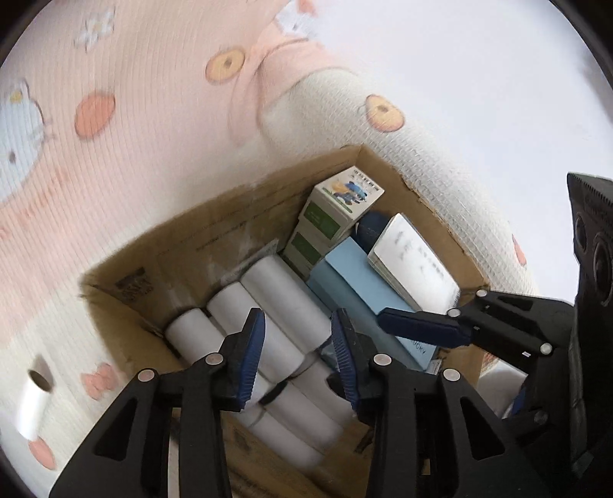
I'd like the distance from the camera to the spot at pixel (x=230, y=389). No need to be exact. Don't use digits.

Seven centimetres

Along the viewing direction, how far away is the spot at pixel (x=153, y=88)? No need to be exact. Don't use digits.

Twenty-two centimetres

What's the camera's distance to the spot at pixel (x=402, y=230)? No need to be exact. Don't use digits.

Twenty-four centimetres

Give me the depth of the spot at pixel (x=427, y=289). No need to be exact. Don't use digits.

Twenty-three centimetres

